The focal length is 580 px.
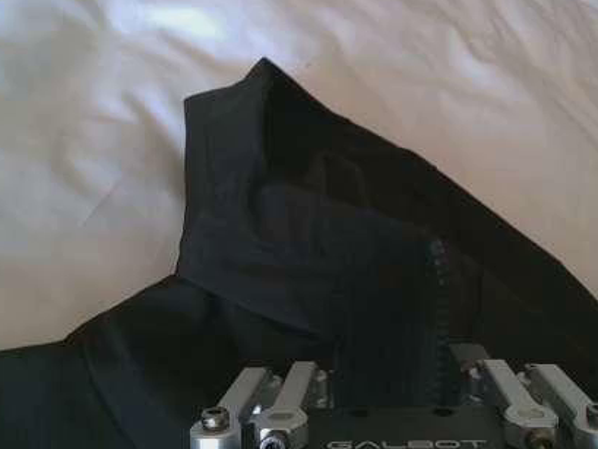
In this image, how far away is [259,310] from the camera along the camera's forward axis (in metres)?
0.223

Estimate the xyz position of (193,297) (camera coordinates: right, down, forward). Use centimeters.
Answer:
(-4.0, 2.8, 22.6)

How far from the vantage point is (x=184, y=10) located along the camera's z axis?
14.73 inches

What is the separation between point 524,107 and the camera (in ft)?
1.448

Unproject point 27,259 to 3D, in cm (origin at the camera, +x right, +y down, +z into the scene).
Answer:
(-10.4, 1.4, 23.2)

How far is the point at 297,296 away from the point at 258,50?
0.206m

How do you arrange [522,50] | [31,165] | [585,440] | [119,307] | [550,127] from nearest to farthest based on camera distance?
[585,440] → [119,307] → [31,165] → [550,127] → [522,50]

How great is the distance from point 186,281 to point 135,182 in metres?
0.070

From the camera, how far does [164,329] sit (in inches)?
8.27

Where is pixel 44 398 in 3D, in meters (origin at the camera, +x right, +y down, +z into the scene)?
(-0.073, 0.051, 0.175)

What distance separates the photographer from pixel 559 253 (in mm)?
364

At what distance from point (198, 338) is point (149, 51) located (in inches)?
7.73

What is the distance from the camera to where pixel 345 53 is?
15.80 inches

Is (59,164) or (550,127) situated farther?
(550,127)

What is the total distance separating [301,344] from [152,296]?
0.194 ft

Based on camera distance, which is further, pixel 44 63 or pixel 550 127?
pixel 550 127

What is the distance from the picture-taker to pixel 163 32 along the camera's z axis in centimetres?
35.6

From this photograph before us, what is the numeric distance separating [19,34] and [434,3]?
1.163ft

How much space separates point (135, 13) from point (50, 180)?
0.148m

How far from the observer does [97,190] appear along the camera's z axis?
266mm

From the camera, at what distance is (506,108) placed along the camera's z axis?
43.3cm

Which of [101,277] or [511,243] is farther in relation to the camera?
[511,243]

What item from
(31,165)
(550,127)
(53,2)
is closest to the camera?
(31,165)
